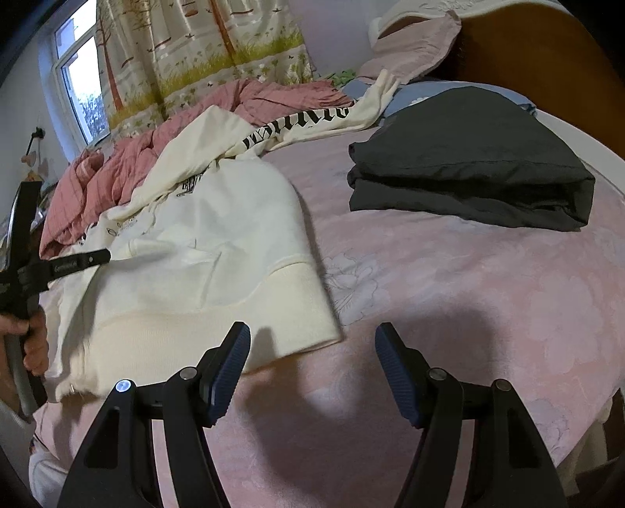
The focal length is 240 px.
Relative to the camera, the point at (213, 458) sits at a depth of 10 centimetres.
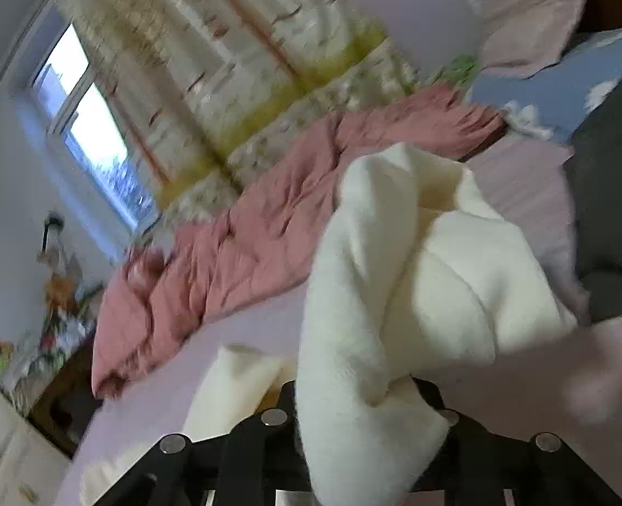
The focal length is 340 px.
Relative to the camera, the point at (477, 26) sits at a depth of 104 centimetres.
